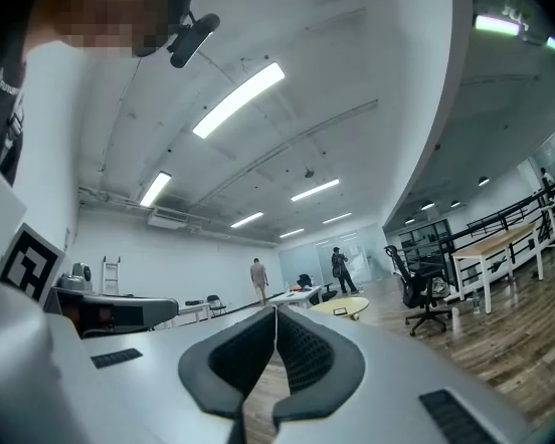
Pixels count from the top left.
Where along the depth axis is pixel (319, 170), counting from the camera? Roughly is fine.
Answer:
4.20 metres.
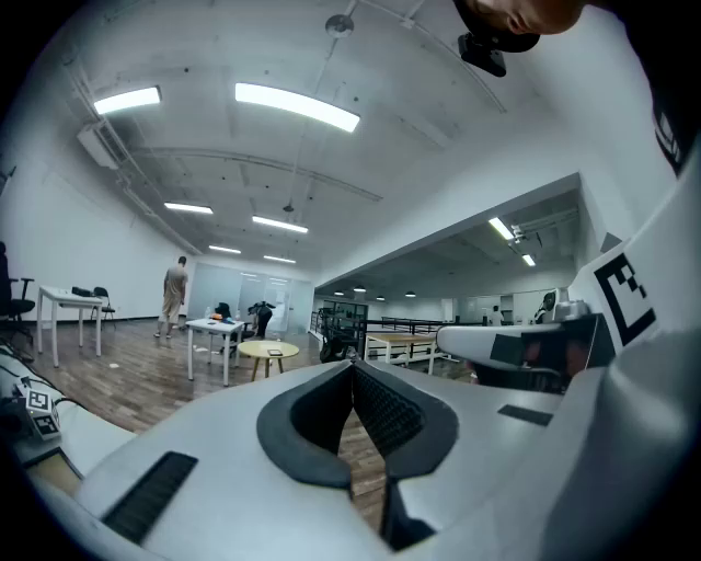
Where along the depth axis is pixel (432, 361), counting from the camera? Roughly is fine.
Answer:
2.97 metres.
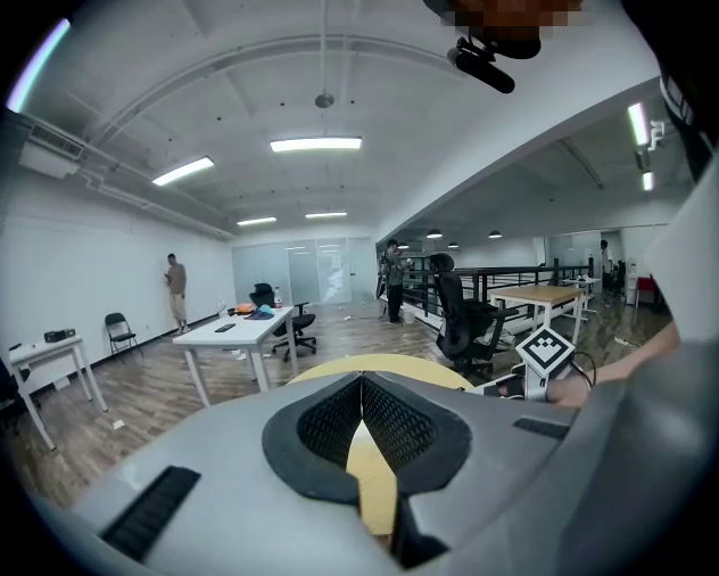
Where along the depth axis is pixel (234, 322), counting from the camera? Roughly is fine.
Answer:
1.14 metres.
